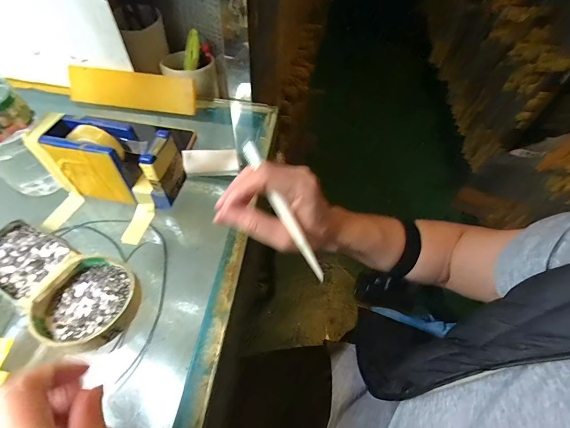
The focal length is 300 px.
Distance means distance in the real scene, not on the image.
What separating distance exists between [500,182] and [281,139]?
68.0 cm

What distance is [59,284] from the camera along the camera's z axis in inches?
10.56

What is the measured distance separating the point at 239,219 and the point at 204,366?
0.129m

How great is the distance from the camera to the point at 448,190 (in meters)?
1.019

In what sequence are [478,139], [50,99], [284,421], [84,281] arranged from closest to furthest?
[84,281], [284,421], [50,99], [478,139]

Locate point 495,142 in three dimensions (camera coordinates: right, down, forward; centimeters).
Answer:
(83.0, -28.2, 116.8)

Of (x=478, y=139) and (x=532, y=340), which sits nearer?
(x=532, y=340)

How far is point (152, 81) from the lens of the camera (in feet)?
1.436

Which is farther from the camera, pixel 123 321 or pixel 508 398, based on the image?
pixel 123 321

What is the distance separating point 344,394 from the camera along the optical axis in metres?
0.390

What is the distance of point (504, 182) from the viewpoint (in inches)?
35.12

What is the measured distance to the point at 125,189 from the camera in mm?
319

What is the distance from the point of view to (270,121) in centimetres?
45.1

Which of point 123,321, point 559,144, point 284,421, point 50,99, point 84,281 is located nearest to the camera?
point 123,321

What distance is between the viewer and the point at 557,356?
6.87 inches

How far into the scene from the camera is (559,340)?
175mm

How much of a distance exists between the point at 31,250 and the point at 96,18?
298 millimetres

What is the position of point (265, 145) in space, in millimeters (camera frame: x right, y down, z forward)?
(-27, -98, 424)

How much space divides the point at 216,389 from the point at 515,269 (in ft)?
1.206

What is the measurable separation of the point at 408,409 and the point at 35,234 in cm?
39.0

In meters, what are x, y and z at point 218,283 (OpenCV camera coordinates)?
(-0.067, 0.070, 0.298)

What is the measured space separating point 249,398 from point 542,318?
0.346m

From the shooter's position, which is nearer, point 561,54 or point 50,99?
point 50,99
